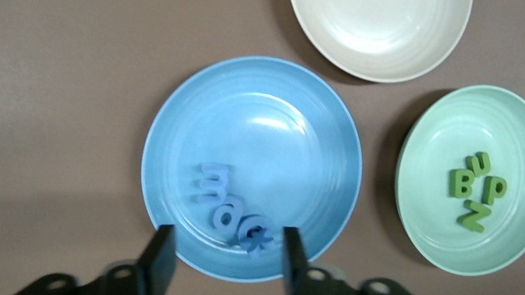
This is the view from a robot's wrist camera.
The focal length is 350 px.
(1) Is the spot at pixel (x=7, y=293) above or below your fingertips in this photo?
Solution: below
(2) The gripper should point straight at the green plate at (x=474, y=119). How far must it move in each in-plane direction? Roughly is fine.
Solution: right 256 mm; up 47 mm
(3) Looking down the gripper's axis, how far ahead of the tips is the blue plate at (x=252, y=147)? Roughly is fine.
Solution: ~163 mm
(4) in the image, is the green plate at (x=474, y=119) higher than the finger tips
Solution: yes
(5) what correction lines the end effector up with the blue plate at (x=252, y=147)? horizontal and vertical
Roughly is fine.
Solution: right 12 mm; up 24 mm
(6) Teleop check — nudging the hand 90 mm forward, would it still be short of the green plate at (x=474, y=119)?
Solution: yes
